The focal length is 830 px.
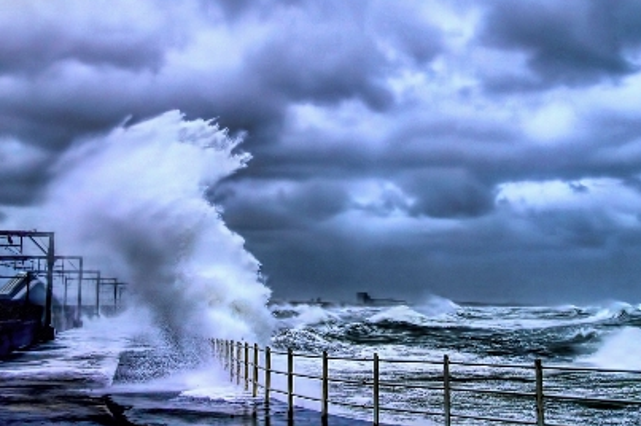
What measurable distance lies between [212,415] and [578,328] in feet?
163

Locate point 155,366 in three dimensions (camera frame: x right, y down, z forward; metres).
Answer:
(-5.13, 4.75, 25.88)

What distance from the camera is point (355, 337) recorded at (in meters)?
53.8

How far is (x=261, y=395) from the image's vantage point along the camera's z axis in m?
17.7

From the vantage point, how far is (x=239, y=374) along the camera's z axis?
19090 millimetres

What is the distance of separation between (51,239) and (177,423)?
4030cm

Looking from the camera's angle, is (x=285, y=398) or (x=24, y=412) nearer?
(x=24, y=412)

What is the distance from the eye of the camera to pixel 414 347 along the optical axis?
42.4m

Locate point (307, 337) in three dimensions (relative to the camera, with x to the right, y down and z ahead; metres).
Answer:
(-0.80, 7.81, 52.34)

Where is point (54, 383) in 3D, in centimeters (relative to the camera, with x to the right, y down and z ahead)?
(-634, 408, 1994)

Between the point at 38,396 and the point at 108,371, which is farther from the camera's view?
the point at 108,371

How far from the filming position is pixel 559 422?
16.2 meters

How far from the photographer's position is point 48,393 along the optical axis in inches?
696

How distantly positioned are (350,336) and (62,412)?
138 ft

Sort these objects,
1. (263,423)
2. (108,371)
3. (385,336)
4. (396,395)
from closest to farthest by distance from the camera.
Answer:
(263,423) → (396,395) → (108,371) → (385,336)

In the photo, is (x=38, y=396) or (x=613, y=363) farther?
(x=613, y=363)

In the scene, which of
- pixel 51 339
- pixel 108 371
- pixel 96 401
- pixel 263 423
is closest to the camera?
pixel 263 423

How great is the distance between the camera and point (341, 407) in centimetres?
1730

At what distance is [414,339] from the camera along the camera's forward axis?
50.4 m

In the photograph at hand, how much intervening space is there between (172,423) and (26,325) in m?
28.3

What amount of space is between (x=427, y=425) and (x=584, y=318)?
67.1 metres

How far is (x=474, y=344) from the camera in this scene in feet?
148

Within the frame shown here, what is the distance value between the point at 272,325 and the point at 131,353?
1503 centimetres
